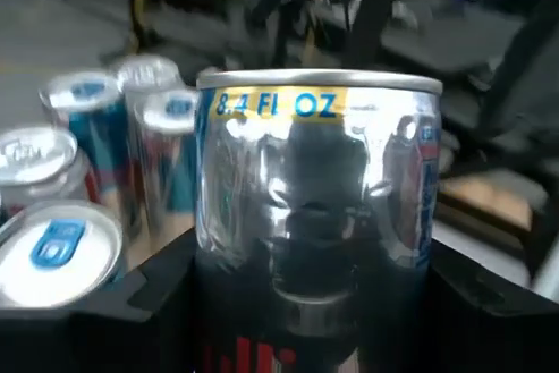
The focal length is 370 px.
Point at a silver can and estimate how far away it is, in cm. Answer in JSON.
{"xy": [319, 193], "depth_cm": 6.3}
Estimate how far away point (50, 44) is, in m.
3.088
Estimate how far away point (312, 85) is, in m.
0.061
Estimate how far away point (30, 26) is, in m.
3.358
